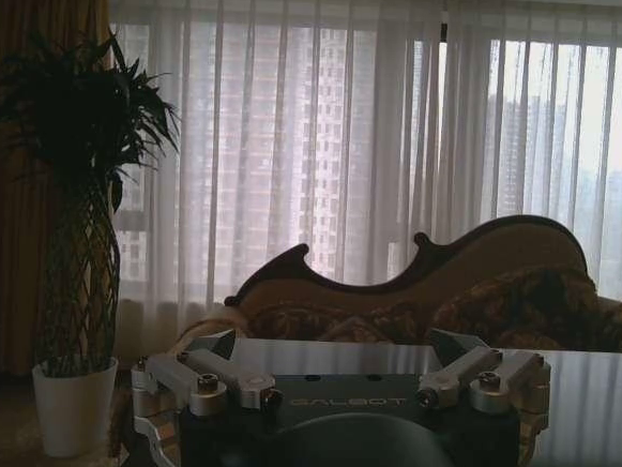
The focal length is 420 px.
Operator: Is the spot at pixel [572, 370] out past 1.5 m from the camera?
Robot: no
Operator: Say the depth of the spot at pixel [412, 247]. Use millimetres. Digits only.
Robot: 2520
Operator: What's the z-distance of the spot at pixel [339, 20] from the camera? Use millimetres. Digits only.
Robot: 2485
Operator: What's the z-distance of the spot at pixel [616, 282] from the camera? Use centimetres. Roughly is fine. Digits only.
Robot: 258
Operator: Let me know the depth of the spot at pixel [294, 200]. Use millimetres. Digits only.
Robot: 2504
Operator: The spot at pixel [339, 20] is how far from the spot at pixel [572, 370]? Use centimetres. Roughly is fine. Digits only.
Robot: 237
